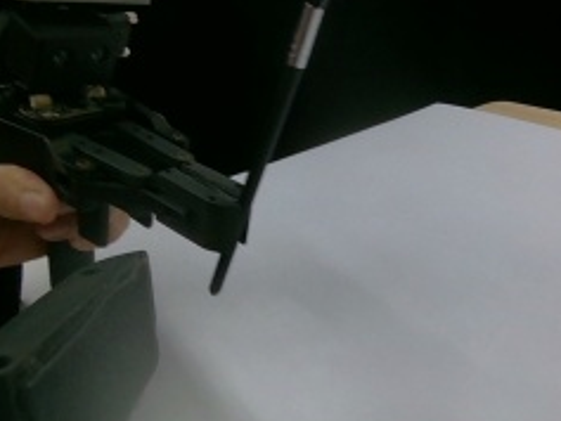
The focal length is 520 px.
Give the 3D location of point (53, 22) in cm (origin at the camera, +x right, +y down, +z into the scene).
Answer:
(-9.4, -7.9, 23.3)

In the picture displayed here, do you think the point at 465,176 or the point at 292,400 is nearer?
the point at 292,400

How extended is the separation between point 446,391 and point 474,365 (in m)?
0.02

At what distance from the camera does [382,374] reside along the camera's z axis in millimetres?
254

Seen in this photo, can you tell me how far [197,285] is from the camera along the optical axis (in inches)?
14.77

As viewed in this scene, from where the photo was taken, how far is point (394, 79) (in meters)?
1.27

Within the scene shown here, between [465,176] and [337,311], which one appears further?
[465,176]

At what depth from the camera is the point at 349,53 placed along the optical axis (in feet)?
3.94

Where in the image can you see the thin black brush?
(285, 86)

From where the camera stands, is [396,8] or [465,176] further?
[396,8]

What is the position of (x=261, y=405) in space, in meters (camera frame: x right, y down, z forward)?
(-0.009, 0.098, 0.257)

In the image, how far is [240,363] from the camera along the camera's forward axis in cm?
29.0

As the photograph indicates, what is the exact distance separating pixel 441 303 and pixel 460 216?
4.23 inches

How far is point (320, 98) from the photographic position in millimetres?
1206

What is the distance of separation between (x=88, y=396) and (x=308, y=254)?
12.26 inches

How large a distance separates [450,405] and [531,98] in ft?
4.26

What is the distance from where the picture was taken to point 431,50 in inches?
50.57

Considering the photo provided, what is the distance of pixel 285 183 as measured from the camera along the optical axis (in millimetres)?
511
